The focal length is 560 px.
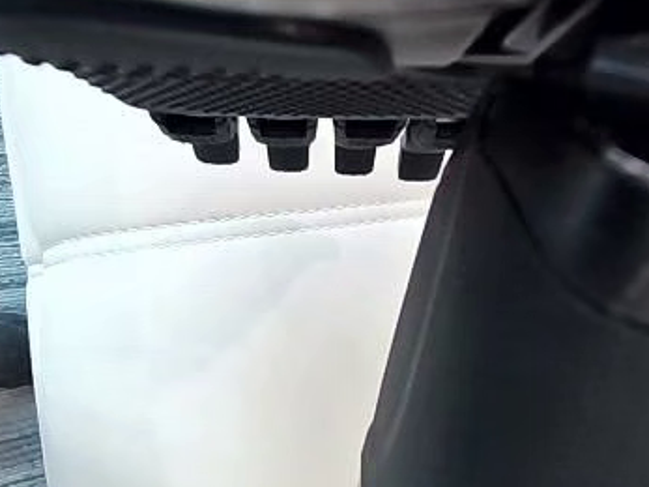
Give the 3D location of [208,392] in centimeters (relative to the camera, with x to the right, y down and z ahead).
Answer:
(-4.5, 5.8, 22.2)

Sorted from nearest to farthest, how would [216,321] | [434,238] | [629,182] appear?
1. [629,182]
2. [434,238]
3. [216,321]

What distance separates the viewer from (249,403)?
225mm

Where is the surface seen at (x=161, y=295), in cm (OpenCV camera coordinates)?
(-6.4, 2.0, 22.1)

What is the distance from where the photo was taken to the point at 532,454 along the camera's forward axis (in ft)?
0.17

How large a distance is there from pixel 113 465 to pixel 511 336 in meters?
0.21

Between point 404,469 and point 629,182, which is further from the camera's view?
point 404,469

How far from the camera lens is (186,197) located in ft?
0.73

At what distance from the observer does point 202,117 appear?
88 millimetres

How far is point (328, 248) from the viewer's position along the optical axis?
0.792 ft

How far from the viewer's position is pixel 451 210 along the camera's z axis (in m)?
0.06

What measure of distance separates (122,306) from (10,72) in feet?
0.35

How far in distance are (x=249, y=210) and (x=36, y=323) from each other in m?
0.10

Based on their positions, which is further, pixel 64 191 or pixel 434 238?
pixel 64 191

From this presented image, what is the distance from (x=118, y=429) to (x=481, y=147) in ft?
0.68

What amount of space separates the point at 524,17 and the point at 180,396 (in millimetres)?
203

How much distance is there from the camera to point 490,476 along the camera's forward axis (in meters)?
0.06

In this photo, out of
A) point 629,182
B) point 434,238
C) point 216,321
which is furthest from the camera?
point 216,321

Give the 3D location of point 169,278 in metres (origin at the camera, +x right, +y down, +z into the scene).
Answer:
(-0.061, 0.014, 0.221)

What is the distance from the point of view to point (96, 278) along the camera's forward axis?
22.4 centimetres

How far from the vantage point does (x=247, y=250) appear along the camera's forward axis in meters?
0.23

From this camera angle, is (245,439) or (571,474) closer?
(571,474)

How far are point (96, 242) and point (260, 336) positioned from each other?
75 millimetres
